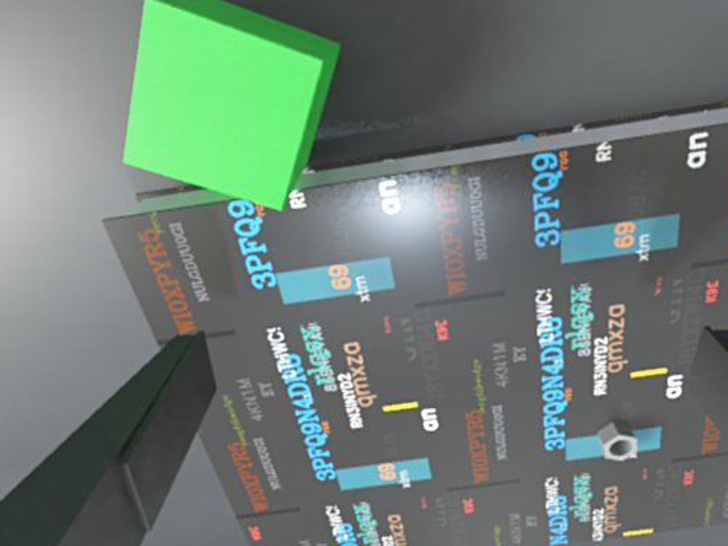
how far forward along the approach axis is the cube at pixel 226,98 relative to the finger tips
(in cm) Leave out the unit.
1.0
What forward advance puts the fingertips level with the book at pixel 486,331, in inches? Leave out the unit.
1.0
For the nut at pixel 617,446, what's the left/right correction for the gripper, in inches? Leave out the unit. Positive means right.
2.2
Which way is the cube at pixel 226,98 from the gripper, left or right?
left
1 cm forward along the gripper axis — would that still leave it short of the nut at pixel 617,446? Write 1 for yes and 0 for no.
1
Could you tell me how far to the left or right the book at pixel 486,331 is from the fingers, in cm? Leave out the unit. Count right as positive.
1.2
